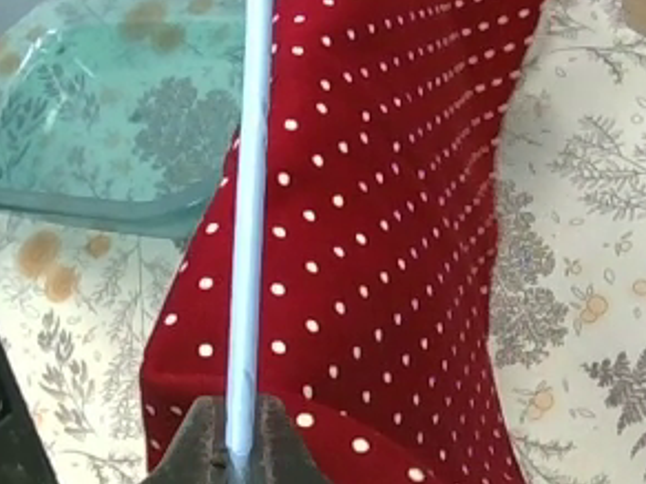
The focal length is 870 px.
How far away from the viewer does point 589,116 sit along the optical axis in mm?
533

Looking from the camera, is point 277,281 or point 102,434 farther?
point 102,434

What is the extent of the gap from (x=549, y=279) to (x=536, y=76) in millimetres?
141

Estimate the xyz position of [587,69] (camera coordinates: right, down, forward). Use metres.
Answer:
(0.159, -0.104, 0.549)

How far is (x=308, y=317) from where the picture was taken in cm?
21.3

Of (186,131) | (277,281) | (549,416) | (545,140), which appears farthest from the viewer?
(186,131)

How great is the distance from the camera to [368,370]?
22.3 centimetres

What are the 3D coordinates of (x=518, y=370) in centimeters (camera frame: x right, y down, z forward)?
(10.5, 6.9, 47.3)

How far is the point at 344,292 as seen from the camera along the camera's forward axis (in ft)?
0.741

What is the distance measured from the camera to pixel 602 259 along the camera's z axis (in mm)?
486

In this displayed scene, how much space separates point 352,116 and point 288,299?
0.232 feet

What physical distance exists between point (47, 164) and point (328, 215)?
508 millimetres

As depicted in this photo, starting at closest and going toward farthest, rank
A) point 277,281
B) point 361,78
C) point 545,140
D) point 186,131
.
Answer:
1. point 277,281
2. point 361,78
3. point 545,140
4. point 186,131

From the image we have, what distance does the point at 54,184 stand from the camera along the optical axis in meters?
0.673

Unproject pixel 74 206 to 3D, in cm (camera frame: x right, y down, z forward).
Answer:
(-15.7, -2.2, 53.9)

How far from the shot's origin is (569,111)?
53.9 cm

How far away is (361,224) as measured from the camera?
243 millimetres

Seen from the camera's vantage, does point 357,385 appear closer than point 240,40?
Yes

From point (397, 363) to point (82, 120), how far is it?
0.525 metres

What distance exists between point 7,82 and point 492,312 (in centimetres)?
48.8

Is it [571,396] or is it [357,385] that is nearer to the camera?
[357,385]

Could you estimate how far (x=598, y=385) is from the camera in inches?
17.88

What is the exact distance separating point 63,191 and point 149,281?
0.129 metres
